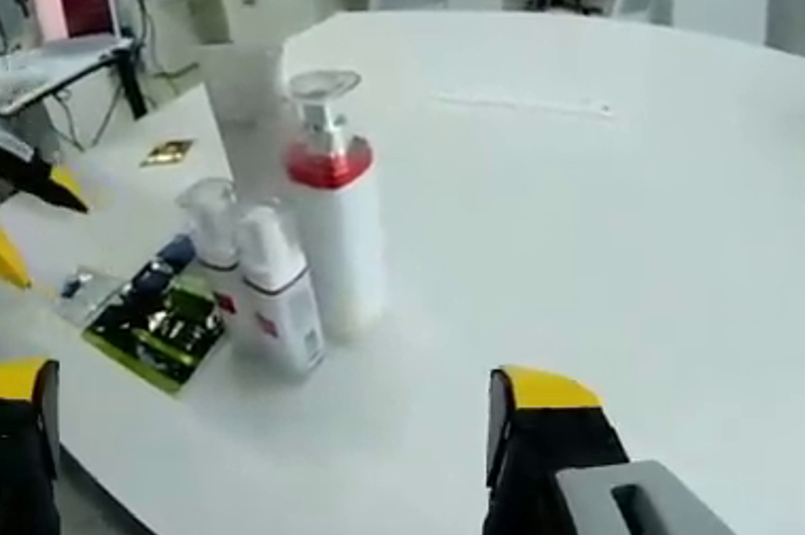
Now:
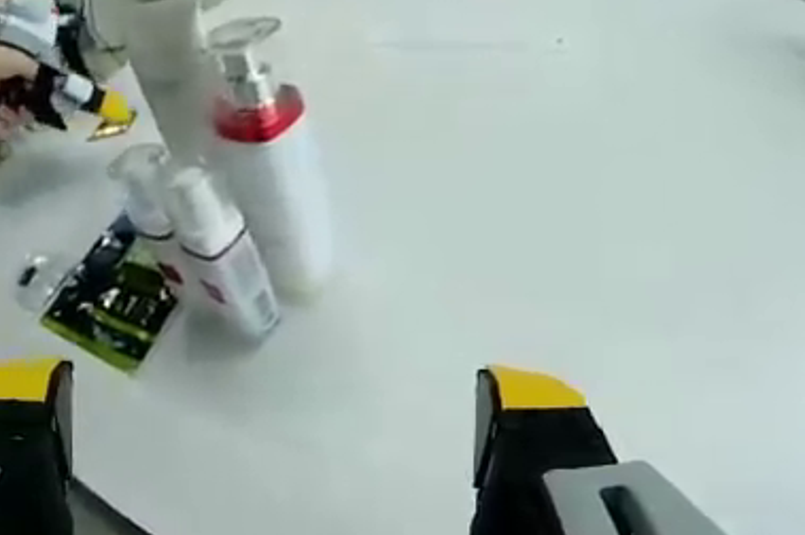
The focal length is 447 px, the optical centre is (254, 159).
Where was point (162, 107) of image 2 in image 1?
[234, 144]
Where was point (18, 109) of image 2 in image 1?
moved
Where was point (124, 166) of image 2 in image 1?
[196, 198]
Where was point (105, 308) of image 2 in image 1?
[149, 330]
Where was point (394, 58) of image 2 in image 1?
[447, 114]
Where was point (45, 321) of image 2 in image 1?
[87, 335]
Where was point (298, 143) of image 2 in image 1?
[363, 192]
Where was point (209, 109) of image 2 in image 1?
[284, 153]
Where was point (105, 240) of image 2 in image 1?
[154, 265]
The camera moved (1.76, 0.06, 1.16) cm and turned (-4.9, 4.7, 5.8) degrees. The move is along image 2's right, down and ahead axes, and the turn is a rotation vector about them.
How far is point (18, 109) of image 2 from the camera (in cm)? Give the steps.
Match in image 1: it moved, so can't triangulate
Depth ~ 43.1 cm
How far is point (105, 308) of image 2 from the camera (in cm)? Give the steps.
Match in image 1: (149, 330)
Lens distortion: too large to triangulate
Depth ~ 30.2 cm
